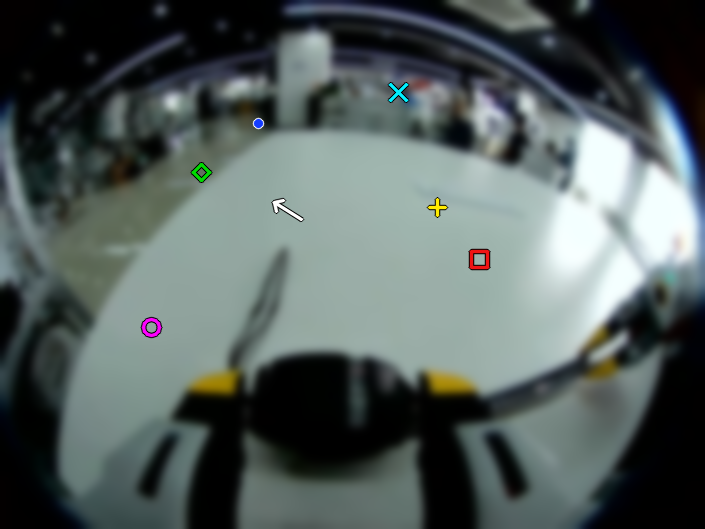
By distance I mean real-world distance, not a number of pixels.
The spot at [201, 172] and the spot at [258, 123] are 299.0 cm apart.
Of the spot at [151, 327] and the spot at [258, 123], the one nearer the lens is the spot at [151, 327].
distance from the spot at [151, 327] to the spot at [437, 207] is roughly 46.1 cm
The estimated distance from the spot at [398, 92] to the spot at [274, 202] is 605.0 cm.
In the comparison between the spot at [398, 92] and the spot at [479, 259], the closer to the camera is the spot at [479, 259].
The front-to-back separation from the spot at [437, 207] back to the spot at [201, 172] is 217.6 cm.
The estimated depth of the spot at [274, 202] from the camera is 35.5 cm.
